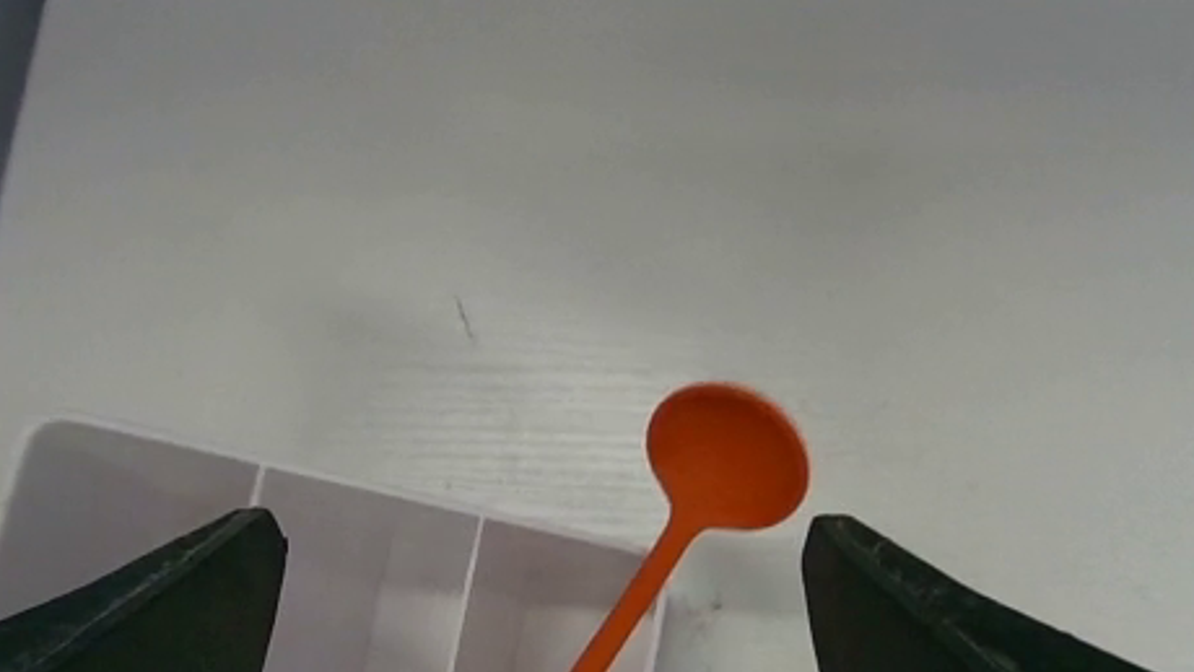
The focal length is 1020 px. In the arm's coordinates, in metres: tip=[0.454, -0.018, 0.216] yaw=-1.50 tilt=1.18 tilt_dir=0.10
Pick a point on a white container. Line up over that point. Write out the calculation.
White container: at (429, 621)
Spot straight below the gripper: (593, 619)
Gap right in the image ~ -0.059 m
Gap up in the image ~ 0.005 m
Image right, in the arm's axes = (cos(yaw), sin(yaw)) = (cos(-1.50), sin(-1.50)) = (0.071, -0.997)
Image up, in the arm's axes = (-sin(yaw), cos(yaw)) = (0.997, 0.071)
Move = gap right * image right + gap up * image up = -0.059 * (0.071, -0.997) + 0.005 * (0.997, 0.071) = (0.001, 0.059) m
New position = tip + move = (0.454, -0.018) + (0.001, 0.059) = (0.455, 0.041) m
Distance to move = sqrt(0.001**2 + 0.059**2) = 0.059 m
Lined up before moving (within 0.02 m)? 0.059 >= 0.02, so no
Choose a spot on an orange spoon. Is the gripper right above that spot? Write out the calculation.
Orange spoon: at (725, 452)
Spot straight below the gripper: (593, 619)
Gap right in the image ~ 0.034 m
Gap up in the image ~ 0.035 m
Image right, in the arm's axes = (cos(yaw), sin(yaw)) = (cos(-1.50), sin(-1.50)) = (0.071, -0.997)
Image up, in the arm's axes = (-sin(yaw), cos(yaw)) = (0.997, 0.071)
Move = gap right * image right + gap up * image up = 0.034 * (0.071, -0.997) + 0.035 * (0.997, 0.071) = (0.037, -0.031) m
New position = tip + move = (0.454, -0.018) + (0.037, -0.031) = (0.491, -0.049) m
Distance to move = sqrt(0.037**2 + (-0.031)**2) = 0.048 m
Lined up (within 0.02 m)? 0.048 >= 0.02, so no
